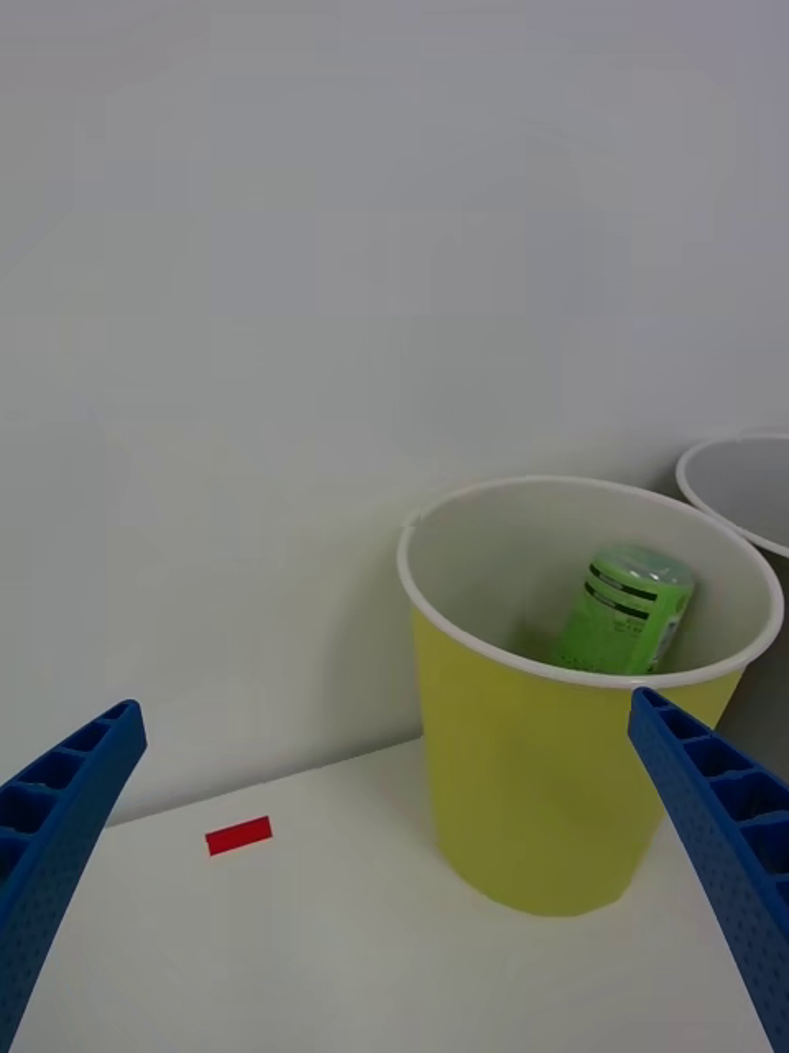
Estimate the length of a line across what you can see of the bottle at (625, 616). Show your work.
Actual size ≈ 6.3 cm
Edges: (580, 596), (673, 637)
Apparent size = √((673 - 580)² + (637 - 596)²) = 102 px
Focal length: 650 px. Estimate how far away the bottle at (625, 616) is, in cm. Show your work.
Depth = focal length × actual size / apparent size = 650 × 6.3 / 102 = 40.1 cm
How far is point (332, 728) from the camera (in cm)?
52.3
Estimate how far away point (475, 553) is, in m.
0.463
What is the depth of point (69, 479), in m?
0.363
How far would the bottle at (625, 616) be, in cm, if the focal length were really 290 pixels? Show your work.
Depth = focal length × actual size / apparent size = 290 × 6.3 / 102 = 17.9 cm
